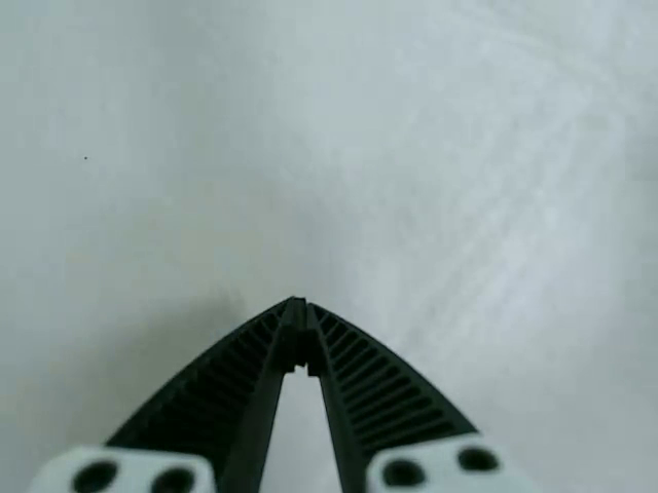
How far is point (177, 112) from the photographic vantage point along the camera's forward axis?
17.0cm

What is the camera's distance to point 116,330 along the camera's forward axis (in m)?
0.157

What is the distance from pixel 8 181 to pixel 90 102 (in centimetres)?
4.2

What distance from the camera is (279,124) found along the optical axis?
0.545ft

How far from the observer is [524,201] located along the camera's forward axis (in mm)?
154

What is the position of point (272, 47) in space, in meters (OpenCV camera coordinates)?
(-0.021, -0.073, 0.172)

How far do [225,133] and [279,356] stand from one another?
90 mm

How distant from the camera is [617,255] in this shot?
14.9cm

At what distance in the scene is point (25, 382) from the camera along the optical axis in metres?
0.156

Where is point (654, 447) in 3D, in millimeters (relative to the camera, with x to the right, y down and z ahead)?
(97, 61, 138)

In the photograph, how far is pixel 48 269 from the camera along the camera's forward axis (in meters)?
0.163

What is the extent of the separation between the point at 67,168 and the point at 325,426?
12.9 cm

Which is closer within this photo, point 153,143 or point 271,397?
point 271,397

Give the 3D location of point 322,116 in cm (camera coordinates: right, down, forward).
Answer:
(-0.3, -4.6, 16.5)

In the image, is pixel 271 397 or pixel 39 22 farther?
pixel 39 22

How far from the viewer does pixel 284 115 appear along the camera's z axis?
0.546 ft

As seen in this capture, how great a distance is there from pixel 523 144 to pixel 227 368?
121 millimetres

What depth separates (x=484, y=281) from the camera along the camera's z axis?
0.150 meters

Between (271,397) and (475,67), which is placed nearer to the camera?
(271,397)

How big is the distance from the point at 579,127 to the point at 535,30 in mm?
39

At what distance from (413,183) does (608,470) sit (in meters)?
0.106

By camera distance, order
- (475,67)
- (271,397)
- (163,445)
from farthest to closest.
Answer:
(475,67) → (271,397) → (163,445)

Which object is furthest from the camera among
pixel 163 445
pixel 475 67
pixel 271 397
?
pixel 475 67
